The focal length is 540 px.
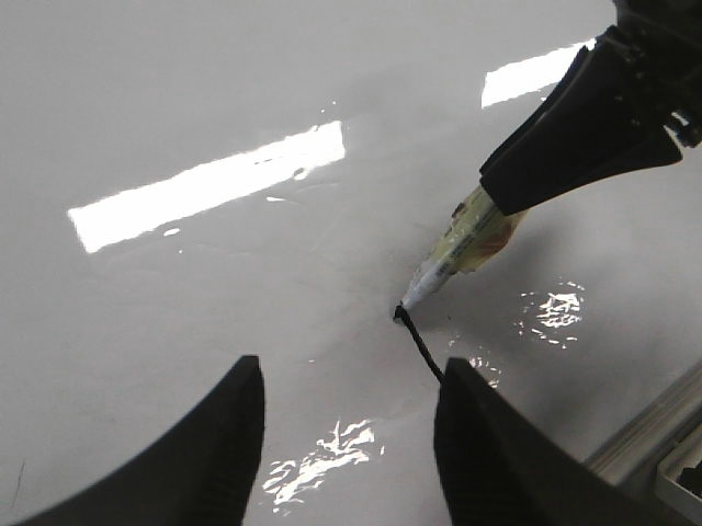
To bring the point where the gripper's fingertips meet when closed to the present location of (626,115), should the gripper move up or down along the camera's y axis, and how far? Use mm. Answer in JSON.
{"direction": "up", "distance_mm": 77}

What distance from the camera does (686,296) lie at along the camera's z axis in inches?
13.97

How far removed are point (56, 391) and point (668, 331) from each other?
0.335 metres

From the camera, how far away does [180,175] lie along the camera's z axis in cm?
26.6

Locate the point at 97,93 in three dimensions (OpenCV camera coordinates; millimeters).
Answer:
(-126, -73, 269)

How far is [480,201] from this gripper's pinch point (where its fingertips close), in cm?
14.0

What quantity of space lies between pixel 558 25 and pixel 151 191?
1.077 ft

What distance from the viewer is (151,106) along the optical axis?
27.6cm

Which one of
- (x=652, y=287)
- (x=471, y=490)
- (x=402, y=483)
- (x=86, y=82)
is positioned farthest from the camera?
(x=652, y=287)

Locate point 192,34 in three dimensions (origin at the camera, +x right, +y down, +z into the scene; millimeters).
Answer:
(-88, -114, 302)

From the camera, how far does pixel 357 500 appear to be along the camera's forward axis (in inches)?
9.36

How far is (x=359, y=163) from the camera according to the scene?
303 millimetres

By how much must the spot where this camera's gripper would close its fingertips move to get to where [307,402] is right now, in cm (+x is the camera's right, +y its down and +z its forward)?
(-2.0, 4.0, 12.9)

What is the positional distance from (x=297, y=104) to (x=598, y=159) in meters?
0.166

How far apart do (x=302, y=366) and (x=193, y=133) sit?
13.0 cm

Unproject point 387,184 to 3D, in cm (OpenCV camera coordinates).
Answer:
(2.0, -3.2, 30.4)

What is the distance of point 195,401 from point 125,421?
0.028 meters

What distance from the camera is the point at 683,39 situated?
17.4cm

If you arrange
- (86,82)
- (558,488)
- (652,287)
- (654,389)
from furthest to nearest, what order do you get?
1. (652,287)
2. (654,389)
3. (86,82)
4. (558,488)

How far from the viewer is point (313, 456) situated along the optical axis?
238 millimetres

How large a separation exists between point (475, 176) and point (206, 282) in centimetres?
17.2

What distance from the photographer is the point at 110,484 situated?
2.67 inches

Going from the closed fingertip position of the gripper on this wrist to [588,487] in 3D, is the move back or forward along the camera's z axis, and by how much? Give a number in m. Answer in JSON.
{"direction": "back", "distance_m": 0.046}

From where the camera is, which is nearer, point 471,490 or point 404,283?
point 471,490

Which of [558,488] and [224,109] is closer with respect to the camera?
[558,488]

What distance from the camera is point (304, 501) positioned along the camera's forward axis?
0.756 ft

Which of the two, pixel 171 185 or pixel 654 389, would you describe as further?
pixel 654 389
